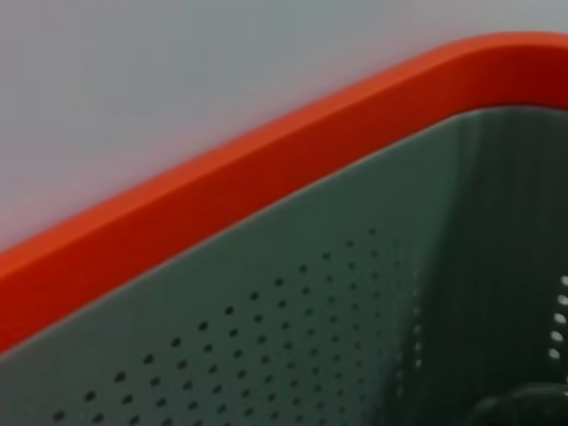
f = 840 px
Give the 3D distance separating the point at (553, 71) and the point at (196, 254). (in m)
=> ~0.14m.
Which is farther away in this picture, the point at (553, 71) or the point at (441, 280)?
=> The point at (441, 280).
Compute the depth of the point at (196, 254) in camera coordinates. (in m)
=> ~0.25m.
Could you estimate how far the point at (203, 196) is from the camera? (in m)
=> ~0.25m.
